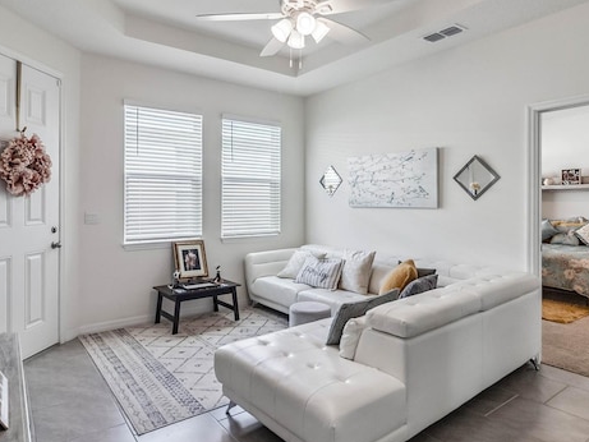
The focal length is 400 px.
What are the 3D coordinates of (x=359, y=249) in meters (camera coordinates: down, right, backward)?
(0.36, 0.80, -5.00)

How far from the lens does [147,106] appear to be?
14.5 ft

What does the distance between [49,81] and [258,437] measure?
3.46 meters

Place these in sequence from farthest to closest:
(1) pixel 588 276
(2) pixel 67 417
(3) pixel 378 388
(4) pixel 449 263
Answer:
1. (1) pixel 588 276
2. (4) pixel 449 263
3. (2) pixel 67 417
4. (3) pixel 378 388

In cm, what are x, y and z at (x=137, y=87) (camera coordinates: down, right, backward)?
(-146, -173, -436)

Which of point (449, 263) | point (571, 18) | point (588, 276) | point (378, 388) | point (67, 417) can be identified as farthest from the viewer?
point (588, 276)

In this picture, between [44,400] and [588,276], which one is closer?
[44,400]

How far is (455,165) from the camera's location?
13.3ft

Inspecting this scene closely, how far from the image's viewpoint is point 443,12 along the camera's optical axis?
133 inches

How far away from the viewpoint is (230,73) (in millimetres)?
4692

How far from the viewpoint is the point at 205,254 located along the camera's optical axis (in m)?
4.80

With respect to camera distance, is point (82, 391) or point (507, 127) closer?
point (82, 391)

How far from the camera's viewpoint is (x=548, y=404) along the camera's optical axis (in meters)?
2.74

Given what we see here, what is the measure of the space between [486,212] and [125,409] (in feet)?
11.2

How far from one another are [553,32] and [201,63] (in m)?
3.27

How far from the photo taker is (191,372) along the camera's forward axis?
3.18 meters

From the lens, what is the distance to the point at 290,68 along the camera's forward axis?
15.8 ft

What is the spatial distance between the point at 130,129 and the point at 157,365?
2.55 meters

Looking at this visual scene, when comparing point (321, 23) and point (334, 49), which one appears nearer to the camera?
point (321, 23)

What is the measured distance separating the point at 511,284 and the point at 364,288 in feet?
5.00

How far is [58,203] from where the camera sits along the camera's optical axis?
370 centimetres

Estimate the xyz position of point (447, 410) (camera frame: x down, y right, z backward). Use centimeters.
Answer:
(109, 88, -231)

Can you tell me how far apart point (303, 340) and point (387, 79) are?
330cm
